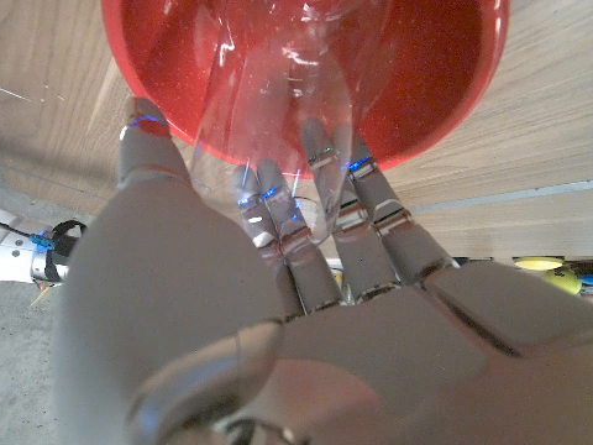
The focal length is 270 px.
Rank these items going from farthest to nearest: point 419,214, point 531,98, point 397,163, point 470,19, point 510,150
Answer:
point 419,214
point 510,150
point 531,98
point 397,163
point 470,19

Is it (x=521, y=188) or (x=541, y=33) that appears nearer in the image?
(x=541, y=33)

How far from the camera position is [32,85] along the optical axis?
0.222 meters

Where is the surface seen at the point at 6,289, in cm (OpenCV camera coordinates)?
(-68.5, 14.5, 54.9)

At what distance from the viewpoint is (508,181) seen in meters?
0.295

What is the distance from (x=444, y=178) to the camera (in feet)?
0.994

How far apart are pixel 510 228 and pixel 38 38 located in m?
0.532

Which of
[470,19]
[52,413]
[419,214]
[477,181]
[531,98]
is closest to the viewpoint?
[470,19]

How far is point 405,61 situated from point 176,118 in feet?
0.425

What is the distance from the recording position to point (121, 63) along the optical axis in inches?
4.74

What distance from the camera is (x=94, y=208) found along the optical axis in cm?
62.5

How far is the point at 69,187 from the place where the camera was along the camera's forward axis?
48.9 centimetres

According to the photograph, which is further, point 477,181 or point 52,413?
point 52,413

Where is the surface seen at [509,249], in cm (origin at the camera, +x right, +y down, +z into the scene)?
(33.8, 4.1, 49.5)

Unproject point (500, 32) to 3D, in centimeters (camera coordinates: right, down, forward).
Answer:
(6.2, -5.4, 9.8)

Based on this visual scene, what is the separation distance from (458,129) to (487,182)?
10.0 centimetres

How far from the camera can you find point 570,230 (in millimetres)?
391

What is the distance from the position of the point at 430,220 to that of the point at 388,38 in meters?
0.314

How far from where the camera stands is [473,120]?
220mm

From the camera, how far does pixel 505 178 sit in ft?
0.956

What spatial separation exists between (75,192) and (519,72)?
26.62 inches

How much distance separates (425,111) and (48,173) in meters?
0.576

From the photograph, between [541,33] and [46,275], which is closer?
[541,33]
